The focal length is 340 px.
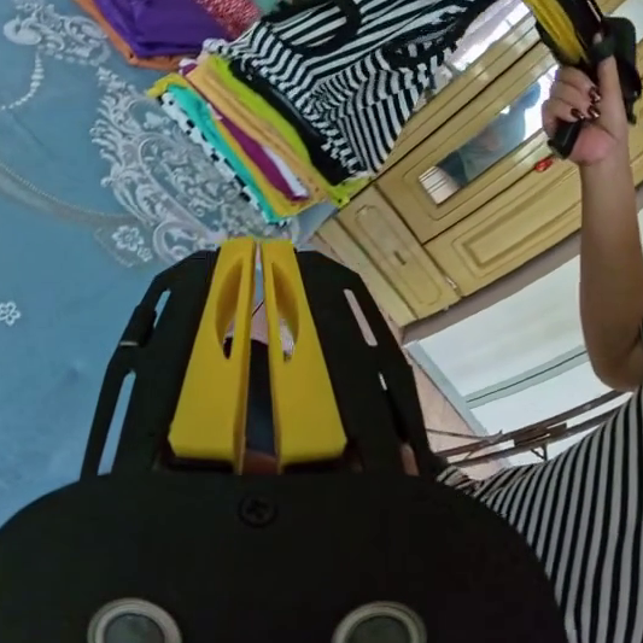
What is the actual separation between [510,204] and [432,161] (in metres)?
0.506

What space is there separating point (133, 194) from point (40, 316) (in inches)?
11.15

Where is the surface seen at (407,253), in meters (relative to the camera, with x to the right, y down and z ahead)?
(0.535, -0.397, 2.044)

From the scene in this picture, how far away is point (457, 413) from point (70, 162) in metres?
2.953

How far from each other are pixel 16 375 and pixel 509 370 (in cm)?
258.8

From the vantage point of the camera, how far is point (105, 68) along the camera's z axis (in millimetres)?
545

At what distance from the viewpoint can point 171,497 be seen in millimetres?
52

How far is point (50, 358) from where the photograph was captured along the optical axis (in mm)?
339

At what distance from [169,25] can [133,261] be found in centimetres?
73.7

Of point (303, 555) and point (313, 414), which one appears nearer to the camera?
point (303, 555)

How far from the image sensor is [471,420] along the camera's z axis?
8.821 feet

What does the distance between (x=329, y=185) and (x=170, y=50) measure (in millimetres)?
593

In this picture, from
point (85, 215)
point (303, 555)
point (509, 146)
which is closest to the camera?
point (303, 555)

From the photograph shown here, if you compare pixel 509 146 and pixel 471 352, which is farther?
pixel 471 352

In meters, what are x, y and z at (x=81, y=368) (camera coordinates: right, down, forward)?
(-0.303, 0.075, 0.367)

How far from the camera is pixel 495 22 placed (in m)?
1.133

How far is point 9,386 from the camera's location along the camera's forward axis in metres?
0.290

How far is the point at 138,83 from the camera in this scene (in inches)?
23.91

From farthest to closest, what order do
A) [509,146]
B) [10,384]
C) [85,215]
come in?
[509,146]
[85,215]
[10,384]

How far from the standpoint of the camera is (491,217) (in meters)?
1.749

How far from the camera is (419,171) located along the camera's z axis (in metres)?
1.732

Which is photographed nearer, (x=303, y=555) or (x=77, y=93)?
(x=303, y=555)

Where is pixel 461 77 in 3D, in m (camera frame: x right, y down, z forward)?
(0.778, -1.174, 1.372)
